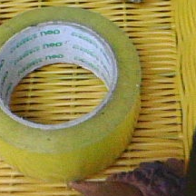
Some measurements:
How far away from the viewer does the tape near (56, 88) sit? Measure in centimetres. 34.0 centimetres
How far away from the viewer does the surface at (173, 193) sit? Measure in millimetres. 271 millimetres
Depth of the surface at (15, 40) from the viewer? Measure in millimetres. 301 millimetres
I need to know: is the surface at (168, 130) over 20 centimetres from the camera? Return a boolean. true
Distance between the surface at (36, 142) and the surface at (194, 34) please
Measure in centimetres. 14.2 centimetres
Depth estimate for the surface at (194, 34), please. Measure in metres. 0.326 metres
